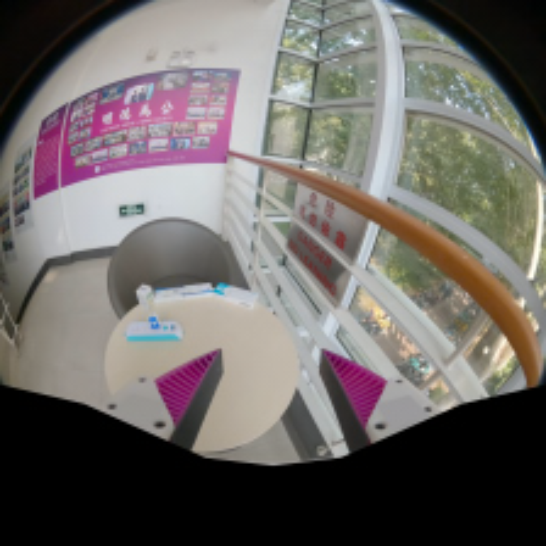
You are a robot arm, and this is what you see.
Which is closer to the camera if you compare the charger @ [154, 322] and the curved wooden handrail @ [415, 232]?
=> The curved wooden handrail.
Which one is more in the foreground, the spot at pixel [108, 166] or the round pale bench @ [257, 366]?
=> The round pale bench @ [257, 366].
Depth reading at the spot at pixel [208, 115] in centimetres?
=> ~173.3 centimetres.
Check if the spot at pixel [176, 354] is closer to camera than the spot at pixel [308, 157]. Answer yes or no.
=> Yes.
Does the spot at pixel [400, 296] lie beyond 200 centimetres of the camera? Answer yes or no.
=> No.
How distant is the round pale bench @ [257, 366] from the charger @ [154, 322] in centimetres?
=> ~32.3 centimetres.
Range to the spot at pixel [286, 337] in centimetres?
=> ~65.4 centimetres.
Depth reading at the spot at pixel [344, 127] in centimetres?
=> ~176.3 centimetres.
